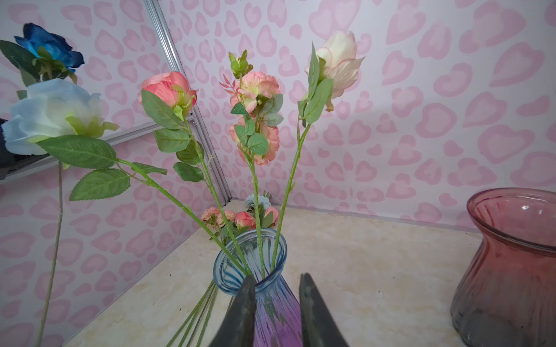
Operator: Which horizontal direction in the image must a gripper holding the vase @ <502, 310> go to deliver it to the pink rose @ <161, 84>, right or left?
Robot: left
Operator: If the vase is dragged toward the pink rose @ <161, 84>, which side of the vase trails, right or left?
Robot: right
